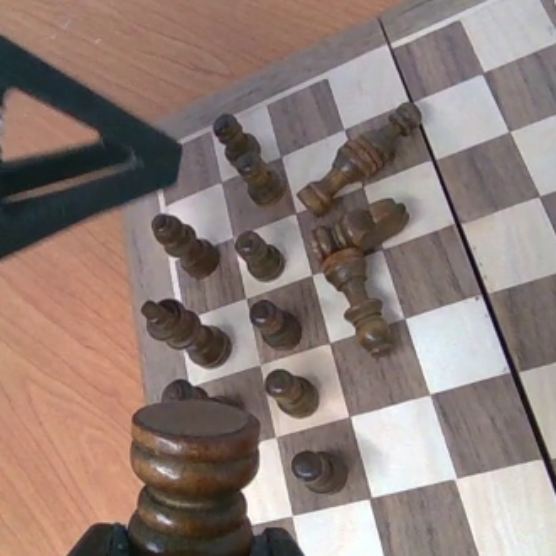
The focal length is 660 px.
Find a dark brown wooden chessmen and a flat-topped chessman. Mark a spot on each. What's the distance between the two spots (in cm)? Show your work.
Dark brown wooden chessmen: at (361, 155), depth ~ 26.2 cm
Flat-topped chessman: at (174, 324), depth ~ 24.2 cm
Offset across the image ~ 10.0 cm
Depth offset = 26.2 - 24.2 = 2.0 cm
Distance = sqrt(offset across the image**2 + depth offset**2) = sqrt(10.0**2 + 2.0**2) = 10.2 cm
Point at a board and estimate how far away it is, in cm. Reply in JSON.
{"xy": [526, 518], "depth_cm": 21.2}
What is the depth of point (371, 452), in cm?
24.0
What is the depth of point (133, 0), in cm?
41.4
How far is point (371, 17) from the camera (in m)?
0.30
